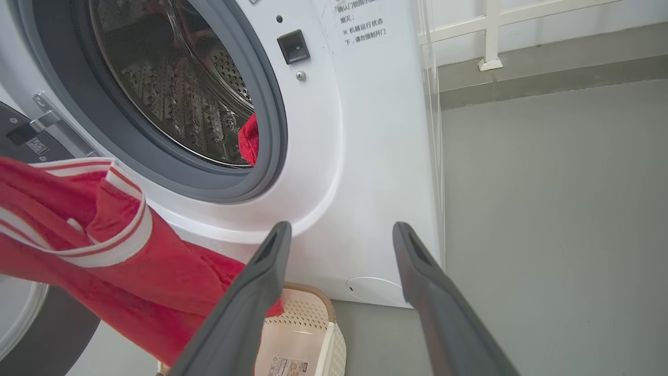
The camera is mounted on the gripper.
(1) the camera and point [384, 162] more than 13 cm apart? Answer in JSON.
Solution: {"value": true}
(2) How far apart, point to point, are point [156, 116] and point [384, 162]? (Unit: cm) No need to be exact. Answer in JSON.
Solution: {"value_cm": 40}
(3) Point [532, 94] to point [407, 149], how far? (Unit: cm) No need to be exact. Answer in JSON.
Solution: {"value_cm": 85}
